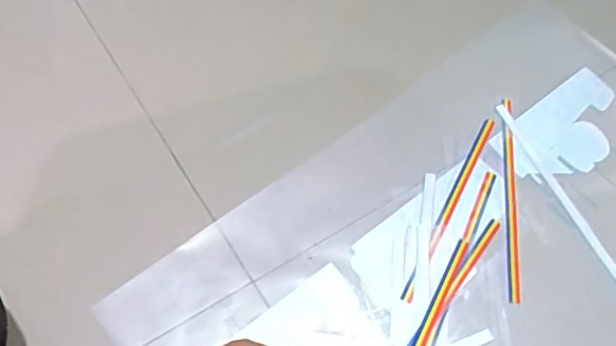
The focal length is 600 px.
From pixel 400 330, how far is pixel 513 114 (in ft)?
0.875

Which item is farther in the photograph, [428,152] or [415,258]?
[428,152]

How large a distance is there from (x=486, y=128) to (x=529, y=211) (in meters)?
0.096

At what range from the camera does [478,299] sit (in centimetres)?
52.7

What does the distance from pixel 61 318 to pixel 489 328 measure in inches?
14.08

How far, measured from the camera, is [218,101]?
2.007 feet

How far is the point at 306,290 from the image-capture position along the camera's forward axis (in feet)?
1.700

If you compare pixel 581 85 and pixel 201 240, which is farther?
pixel 581 85

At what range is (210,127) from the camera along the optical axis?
589 millimetres

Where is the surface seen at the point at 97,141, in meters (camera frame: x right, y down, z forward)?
(-0.205, -0.030, 0.578)

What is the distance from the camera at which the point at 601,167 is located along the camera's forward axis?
0.603 m

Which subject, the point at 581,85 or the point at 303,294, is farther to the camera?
the point at 581,85

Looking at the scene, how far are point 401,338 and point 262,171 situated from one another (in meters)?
0.201

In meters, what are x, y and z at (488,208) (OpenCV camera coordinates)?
(0.172, 0.034, 0.569)

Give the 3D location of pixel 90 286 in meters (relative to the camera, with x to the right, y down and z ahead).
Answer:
(-0.183, 0.095, 0.503)

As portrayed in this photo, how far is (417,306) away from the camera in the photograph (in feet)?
1.701

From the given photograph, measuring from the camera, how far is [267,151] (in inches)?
22.99

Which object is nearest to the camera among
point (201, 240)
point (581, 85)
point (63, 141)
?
point (201, 240)

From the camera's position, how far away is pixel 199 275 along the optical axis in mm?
515

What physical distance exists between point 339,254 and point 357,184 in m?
0.078

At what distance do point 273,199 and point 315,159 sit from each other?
2.43 inches

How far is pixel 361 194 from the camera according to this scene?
0.572 meters

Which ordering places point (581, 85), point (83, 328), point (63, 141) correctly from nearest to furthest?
point (83, 328) → point (63, 141) → point (581, 85)
